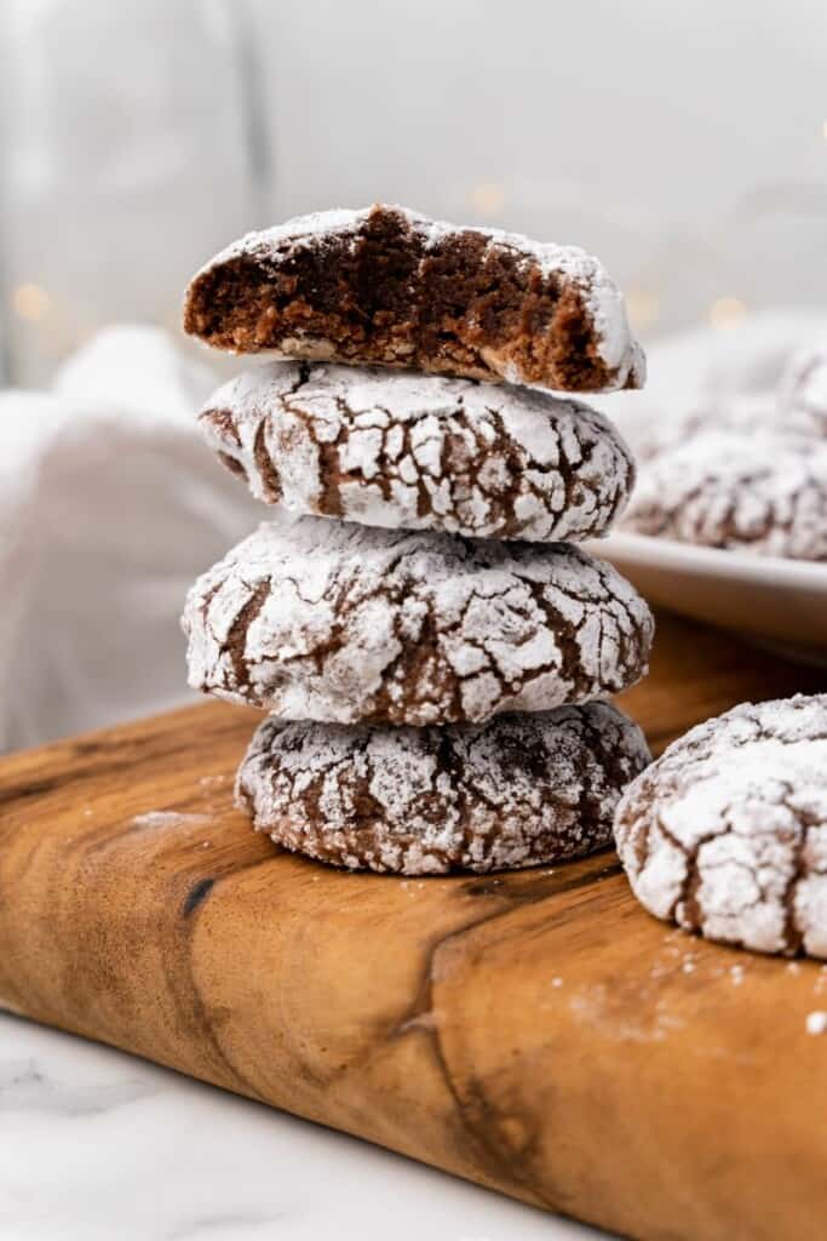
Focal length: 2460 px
**what depth is the stack of cookies at
Use inches.**
Looks like 12.4 inches.

**Which is the more faraway one, the point at (543, 730) or the point at (625, 1019)?**
My answer is the point at (543, 730).

**Compute the norm of the vector from the stack of cookies at pixel (421, 544) to the point at (355, 295). Use inches.**
Straight line: 1.3 inches.

**The point at (543, 730) from the point at (461, 396), distance? Use inches.**
It's about 1.9 inches.

